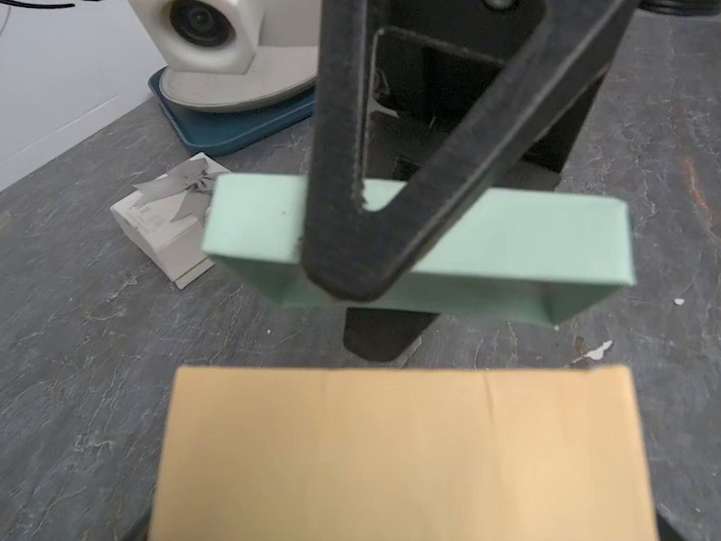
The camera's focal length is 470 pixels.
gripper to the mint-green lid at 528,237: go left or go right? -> Right
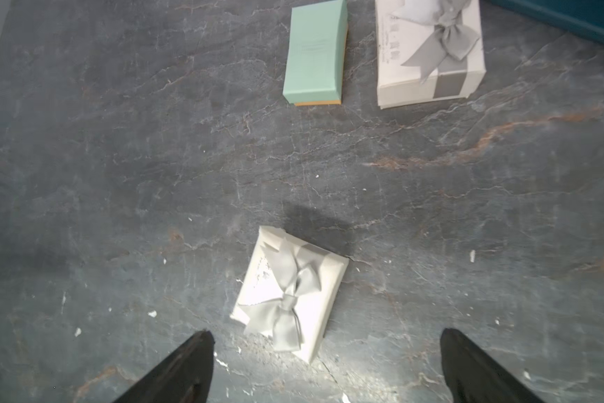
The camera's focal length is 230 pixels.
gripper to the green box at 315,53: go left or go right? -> Left
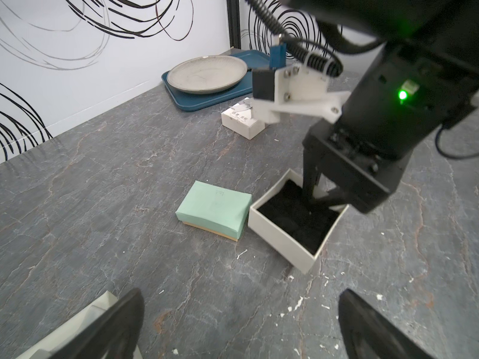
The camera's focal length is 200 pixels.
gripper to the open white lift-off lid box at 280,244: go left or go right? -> Right
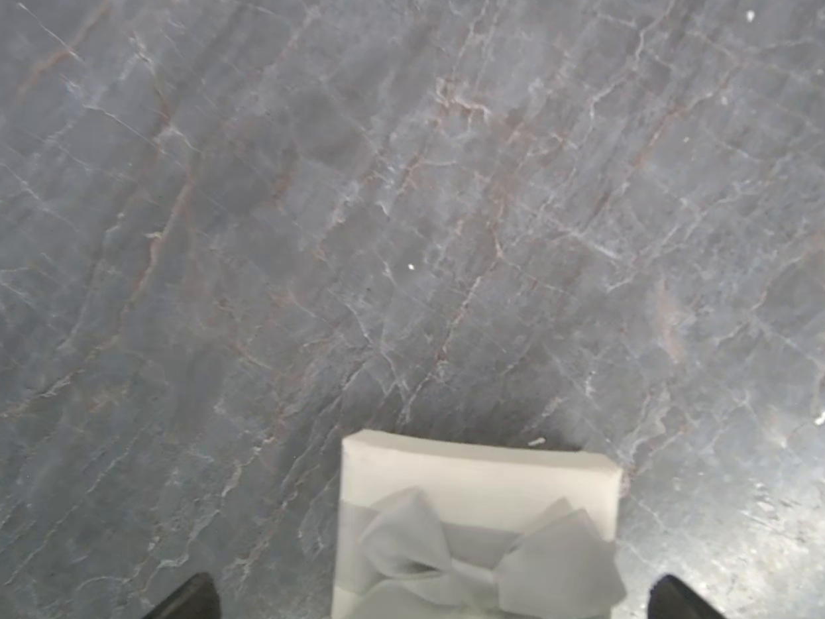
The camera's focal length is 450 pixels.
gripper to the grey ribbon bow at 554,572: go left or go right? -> Right
